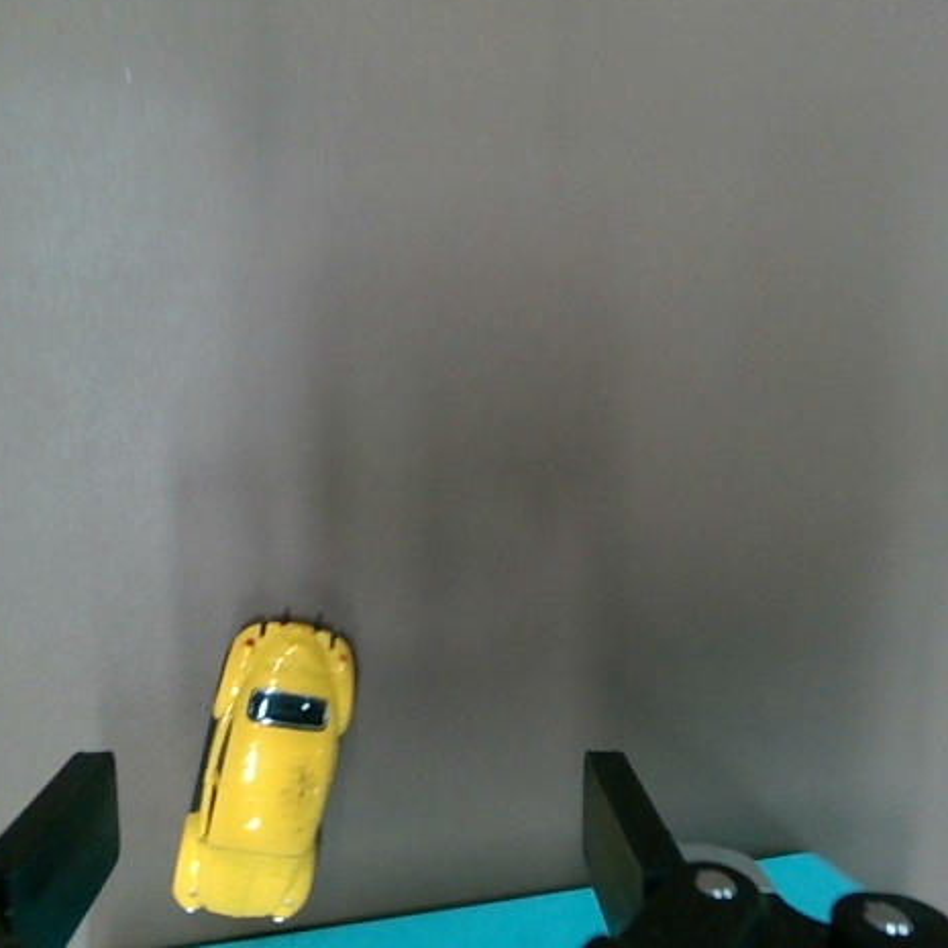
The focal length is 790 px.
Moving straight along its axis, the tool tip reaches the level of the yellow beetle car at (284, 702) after 9.1cm.
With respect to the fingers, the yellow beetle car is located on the left.
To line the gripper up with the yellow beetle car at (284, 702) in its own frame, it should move 2.8cm left and 2.2cm down.
